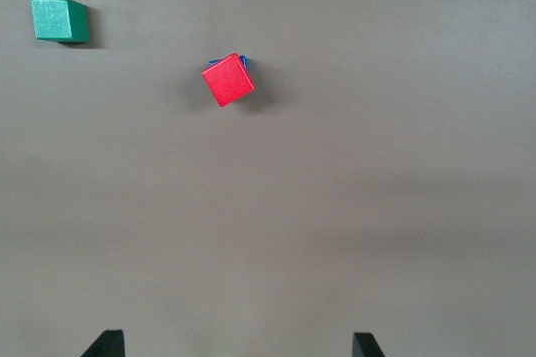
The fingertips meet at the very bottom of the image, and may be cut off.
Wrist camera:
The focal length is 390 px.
For a student exercise: find the displacement, in the gripper frame, from the fingertips to the red block at 228,79. Answer in centimeters. A rough figure will do. Answer in a sentence.
Move the gripper 3 cm to the left, 17 cm up and 34 cm forward.
